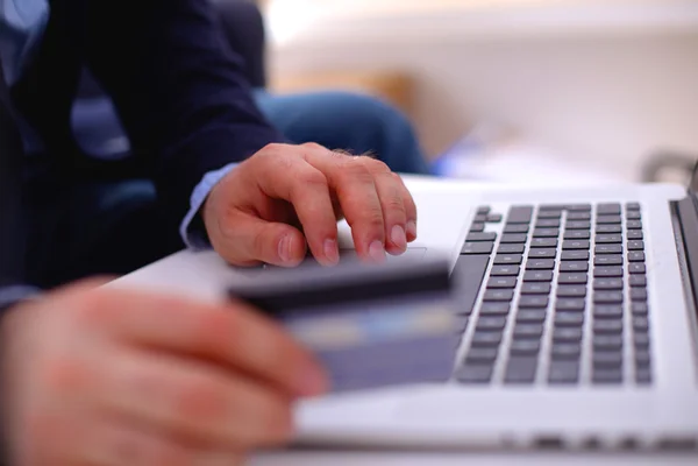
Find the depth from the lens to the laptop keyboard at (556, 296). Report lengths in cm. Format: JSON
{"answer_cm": 62.1}
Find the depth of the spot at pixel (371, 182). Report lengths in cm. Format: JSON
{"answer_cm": 71.8}
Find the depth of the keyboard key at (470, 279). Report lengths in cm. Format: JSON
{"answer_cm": 66.5}
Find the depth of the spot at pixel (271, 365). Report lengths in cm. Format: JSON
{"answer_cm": 46.0}
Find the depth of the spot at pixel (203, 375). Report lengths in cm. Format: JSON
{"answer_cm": 45.7}
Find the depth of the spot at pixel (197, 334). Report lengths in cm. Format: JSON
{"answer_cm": 45.7}
